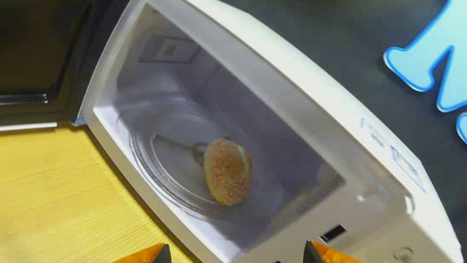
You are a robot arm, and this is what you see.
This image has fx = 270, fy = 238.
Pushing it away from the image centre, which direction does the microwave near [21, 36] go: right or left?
left

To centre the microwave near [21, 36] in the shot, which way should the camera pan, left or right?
left

